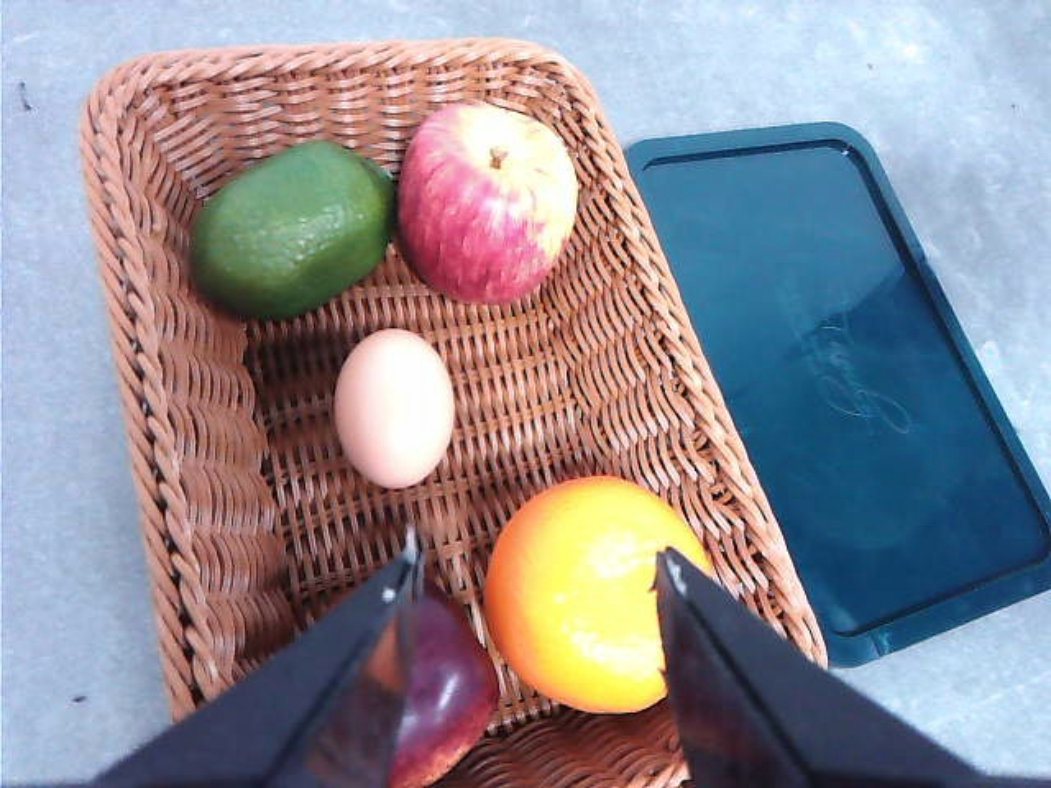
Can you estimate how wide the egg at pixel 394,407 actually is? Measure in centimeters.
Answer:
That'd be about 4.3 cm.
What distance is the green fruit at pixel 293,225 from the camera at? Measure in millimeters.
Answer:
Roughly 264 mm.
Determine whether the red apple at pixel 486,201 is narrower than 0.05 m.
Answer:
nope
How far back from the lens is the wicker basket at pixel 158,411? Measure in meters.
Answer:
Approximately 0.227 m.
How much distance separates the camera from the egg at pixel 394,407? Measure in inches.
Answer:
The camera is 10.3 in from the egg at pixel 394,407.
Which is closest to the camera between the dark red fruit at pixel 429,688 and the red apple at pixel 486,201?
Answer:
The closer one is the dark red fruit.
